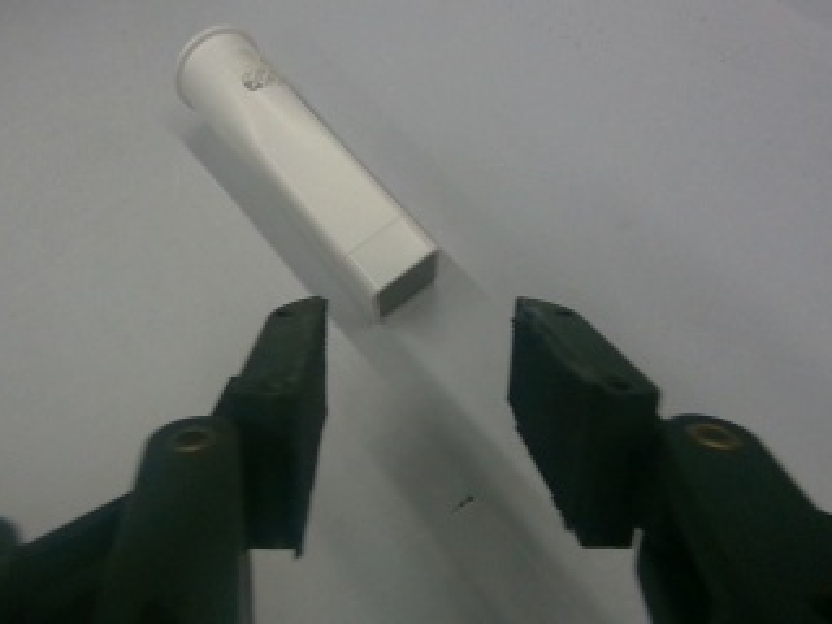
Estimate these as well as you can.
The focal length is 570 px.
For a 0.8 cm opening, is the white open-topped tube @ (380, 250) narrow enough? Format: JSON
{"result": false}
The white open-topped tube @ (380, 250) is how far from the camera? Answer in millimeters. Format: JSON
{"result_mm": 135}
